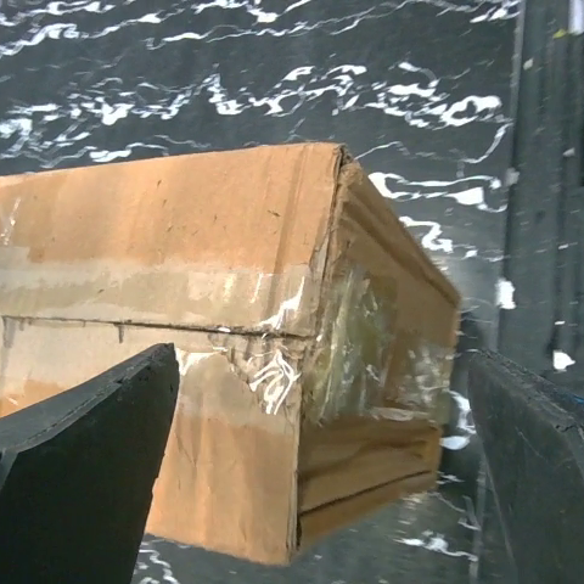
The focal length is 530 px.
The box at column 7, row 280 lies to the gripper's left.
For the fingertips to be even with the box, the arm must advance 65 mm.
